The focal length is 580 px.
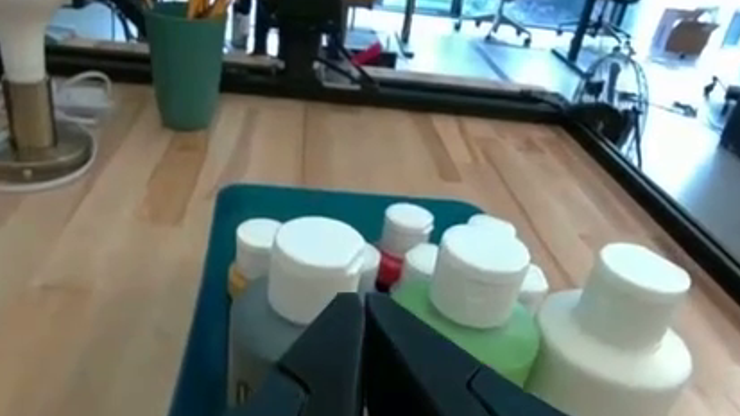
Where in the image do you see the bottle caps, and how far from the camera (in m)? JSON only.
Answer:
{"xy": [318, 260], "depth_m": 0.161}

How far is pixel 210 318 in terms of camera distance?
304 mm

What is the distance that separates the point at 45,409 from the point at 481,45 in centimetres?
472.2

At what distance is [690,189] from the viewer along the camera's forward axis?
3.009 m

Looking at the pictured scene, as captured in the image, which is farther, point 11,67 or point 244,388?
point 11,67

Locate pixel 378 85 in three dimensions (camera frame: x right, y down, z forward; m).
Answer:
(0.010, -0.164, 0.792)

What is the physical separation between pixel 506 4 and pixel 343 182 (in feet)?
15.344

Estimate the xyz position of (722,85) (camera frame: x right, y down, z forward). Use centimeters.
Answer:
(251.2, -87.5, 439.4)

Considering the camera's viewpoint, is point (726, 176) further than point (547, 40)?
No

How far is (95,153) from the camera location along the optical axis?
0.545 m

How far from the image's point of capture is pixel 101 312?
35.8cm

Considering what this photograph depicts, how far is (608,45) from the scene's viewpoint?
15.733ft

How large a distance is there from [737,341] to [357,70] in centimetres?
52.8

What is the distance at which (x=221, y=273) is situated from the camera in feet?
1.140

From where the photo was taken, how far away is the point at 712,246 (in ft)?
1.750

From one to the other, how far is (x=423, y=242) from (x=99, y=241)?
0.257 meters

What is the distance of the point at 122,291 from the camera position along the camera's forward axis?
38.0cm

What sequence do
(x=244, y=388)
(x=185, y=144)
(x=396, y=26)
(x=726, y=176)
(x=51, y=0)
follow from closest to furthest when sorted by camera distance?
(x=244, y=388) → (x=51, y=0) → (x=185, y=144) → (x=726, y=176) → (x=396, y=26)
